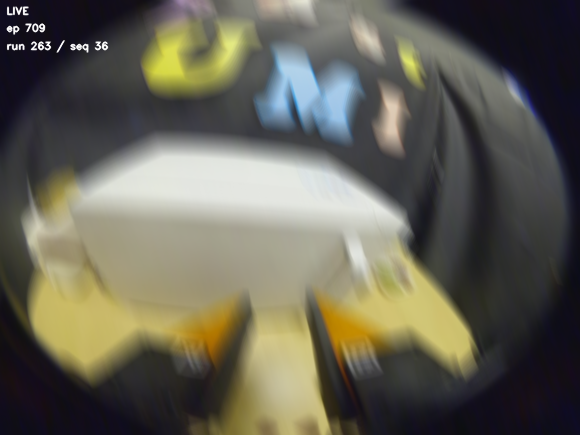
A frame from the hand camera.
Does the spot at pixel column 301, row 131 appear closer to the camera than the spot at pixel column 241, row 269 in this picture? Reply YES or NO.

NO

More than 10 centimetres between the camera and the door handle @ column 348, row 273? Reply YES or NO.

YES

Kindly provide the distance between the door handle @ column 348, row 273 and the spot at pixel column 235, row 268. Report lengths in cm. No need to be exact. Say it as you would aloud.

thirteen centimetres

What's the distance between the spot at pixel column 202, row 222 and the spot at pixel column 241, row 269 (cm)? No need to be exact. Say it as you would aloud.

eight centimetres

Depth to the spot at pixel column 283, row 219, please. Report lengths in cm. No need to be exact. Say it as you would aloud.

eighteen centimetres

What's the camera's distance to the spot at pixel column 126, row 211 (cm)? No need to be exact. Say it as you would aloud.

thirteen centimetres

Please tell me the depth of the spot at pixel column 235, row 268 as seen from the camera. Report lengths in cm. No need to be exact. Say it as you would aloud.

twenty centimetres

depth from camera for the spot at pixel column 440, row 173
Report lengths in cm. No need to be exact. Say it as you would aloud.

eighty centimetres

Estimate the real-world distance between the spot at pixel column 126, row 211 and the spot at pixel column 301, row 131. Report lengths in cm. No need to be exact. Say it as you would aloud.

sixty-four centimetres

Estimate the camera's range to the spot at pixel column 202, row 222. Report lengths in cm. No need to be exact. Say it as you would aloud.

sixteen centimetres

